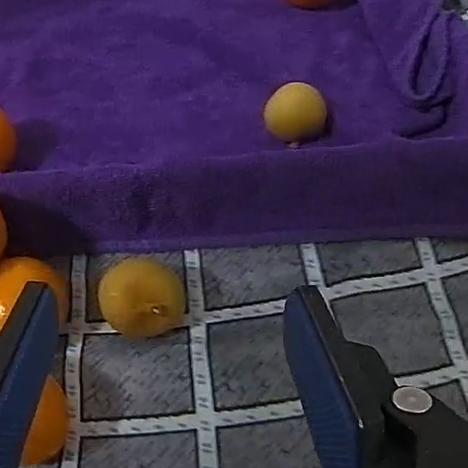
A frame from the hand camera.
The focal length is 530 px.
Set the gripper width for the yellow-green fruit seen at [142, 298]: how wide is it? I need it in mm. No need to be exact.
Roughly 27 mm.
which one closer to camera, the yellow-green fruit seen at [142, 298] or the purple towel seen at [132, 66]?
The yellow-green fruit.
